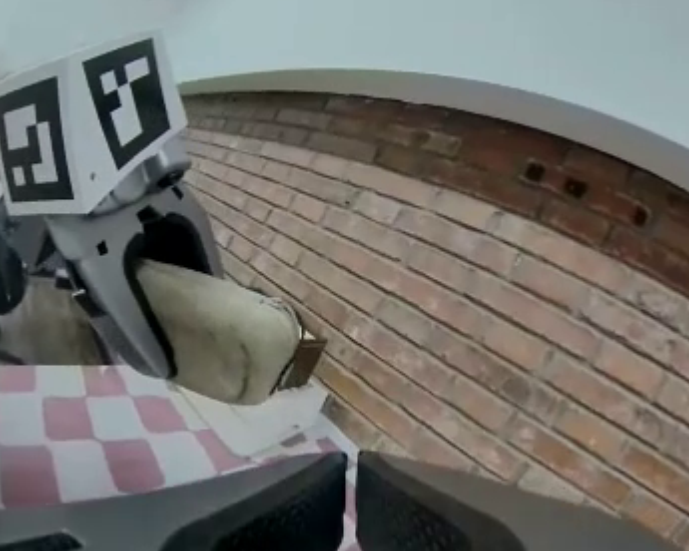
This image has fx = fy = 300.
Roughly how far is the surface at column 640, row 302 from the case at column 218, row 330 in the actual scene in m? Return JSON. Answer: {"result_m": 0.560}
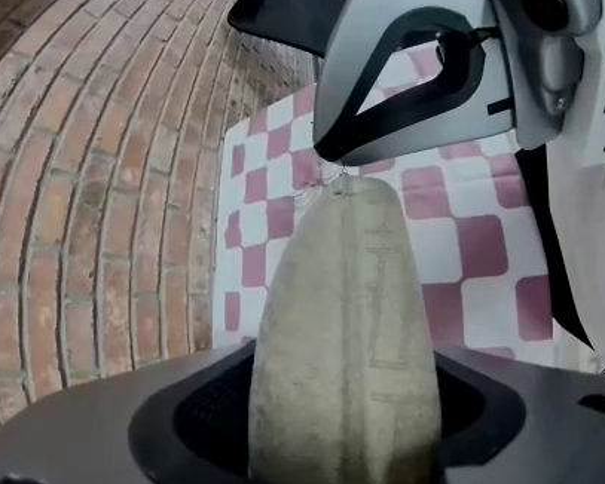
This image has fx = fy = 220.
Roughly how far is the surface at column 158, row 131 from the surface at column 531, row 273 in the actual scene in m? Return JSON. Answer: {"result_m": 0.718}
